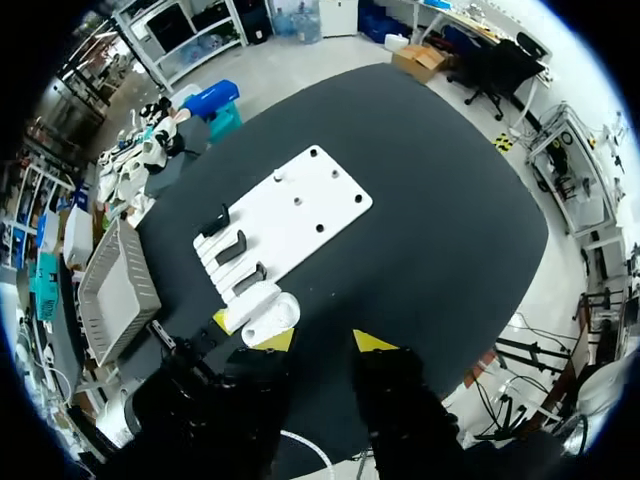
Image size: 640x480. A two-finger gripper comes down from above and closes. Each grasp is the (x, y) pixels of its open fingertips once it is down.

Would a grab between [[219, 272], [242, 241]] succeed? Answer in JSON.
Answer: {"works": false, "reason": "finger_hits_object"}

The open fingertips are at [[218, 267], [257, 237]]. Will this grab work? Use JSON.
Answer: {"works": true}

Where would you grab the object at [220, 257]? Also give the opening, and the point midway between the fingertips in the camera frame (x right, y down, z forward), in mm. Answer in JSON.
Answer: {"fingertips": [[229, 242], [243, 261]], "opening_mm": 43, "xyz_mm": [-145, 1, 328]}

